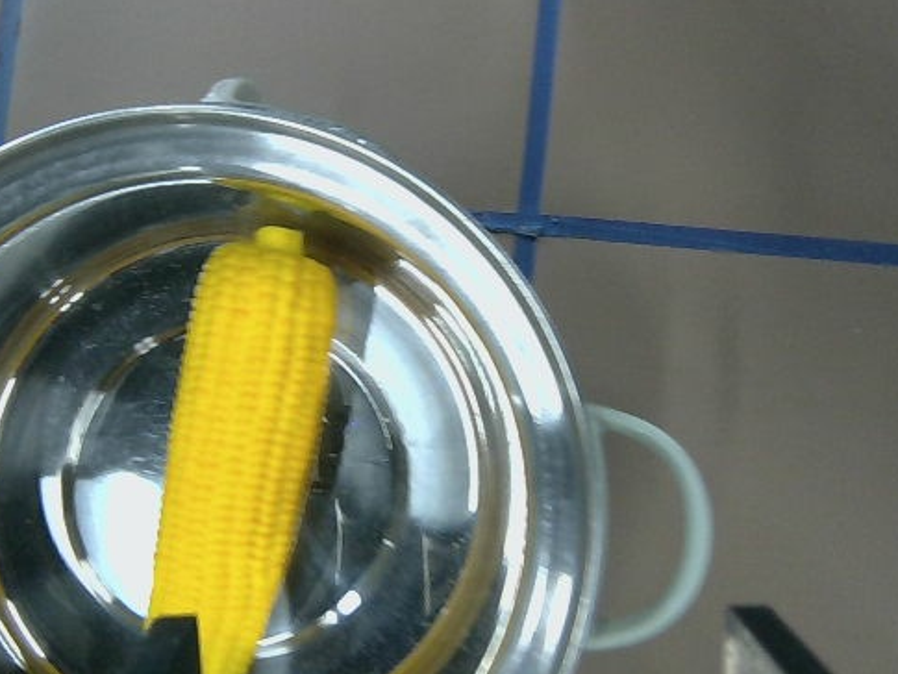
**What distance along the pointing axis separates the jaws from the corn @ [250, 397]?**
117 millimeters

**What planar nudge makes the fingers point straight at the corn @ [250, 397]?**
58 millimeters to the left and 22 millimeters up

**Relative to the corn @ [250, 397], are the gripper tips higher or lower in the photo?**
lower

